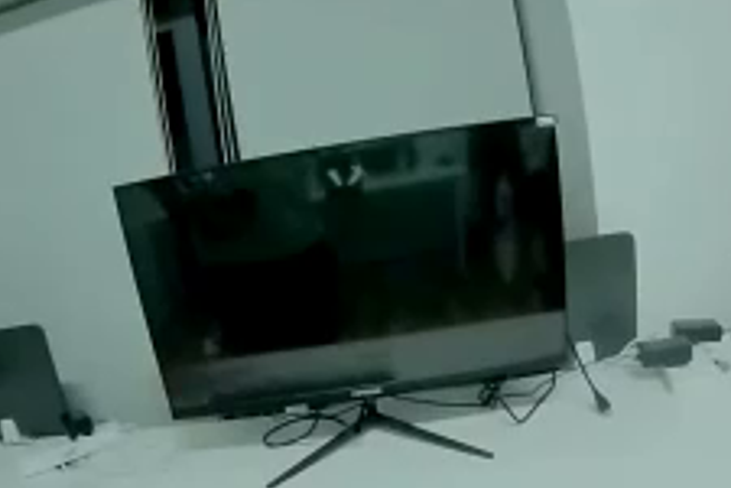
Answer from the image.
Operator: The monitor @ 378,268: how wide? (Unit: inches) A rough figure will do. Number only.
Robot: 14
